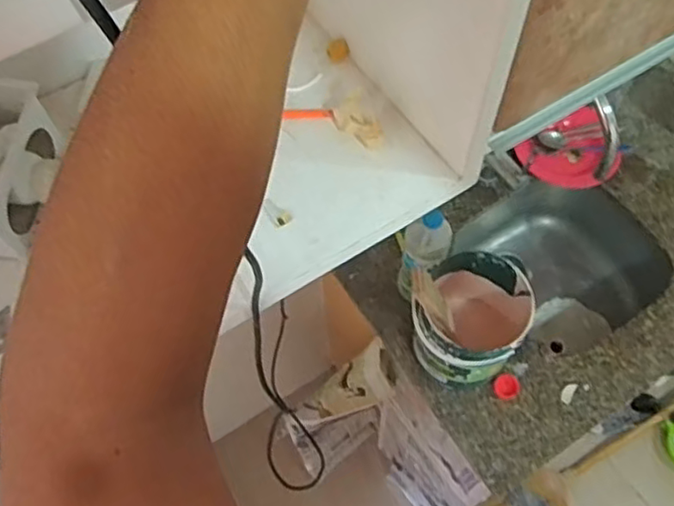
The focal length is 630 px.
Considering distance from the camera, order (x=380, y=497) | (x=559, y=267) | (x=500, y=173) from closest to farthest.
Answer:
(x=500, y=173), (x=559, y=267), (x=380, y=497)

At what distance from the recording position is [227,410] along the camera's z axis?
1.799 metres

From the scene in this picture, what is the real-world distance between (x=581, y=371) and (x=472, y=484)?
327 mm

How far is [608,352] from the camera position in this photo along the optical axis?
1.163 meters

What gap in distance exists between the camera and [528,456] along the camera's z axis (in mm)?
1080

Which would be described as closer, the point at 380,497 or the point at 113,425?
the point at 113,425

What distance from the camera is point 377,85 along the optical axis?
65.3 cm

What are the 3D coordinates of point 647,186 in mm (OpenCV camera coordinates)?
(653, -140, 1327)

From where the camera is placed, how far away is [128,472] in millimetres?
193

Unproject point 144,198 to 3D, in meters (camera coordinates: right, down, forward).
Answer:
(-0.062, -0.018, 0.204)

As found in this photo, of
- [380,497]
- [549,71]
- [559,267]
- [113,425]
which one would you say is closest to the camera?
[113,425]

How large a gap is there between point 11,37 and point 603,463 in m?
2.148

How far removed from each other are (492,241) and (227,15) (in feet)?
4.526

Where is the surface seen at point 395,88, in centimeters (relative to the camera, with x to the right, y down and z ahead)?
(5.7, -16.3, 62.5)

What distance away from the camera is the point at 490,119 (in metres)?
0.536

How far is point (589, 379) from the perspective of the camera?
1152 millimetres

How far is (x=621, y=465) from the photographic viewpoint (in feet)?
6.502

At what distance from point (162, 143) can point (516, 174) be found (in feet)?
3.747

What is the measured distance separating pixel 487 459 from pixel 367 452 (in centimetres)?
99.5

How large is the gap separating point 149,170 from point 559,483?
1.965m

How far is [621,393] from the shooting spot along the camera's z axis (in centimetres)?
114.0

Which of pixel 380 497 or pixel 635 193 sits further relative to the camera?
pixel 380 497

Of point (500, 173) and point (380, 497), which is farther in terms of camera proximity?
point (380, 497)
